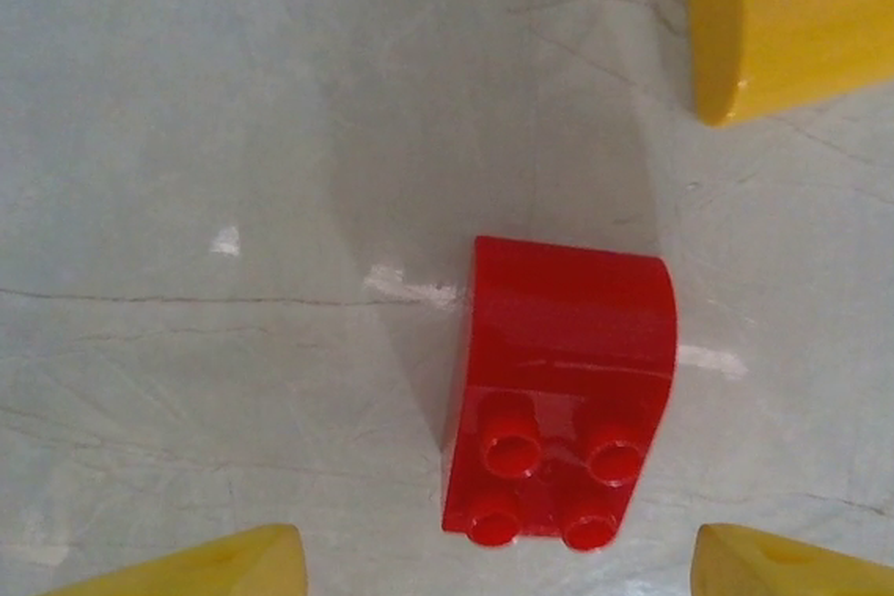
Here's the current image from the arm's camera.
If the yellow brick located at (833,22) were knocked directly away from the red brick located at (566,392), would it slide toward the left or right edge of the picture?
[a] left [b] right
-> b
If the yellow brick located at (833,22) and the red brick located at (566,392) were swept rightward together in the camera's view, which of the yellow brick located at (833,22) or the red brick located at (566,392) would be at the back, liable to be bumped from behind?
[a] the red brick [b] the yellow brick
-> a
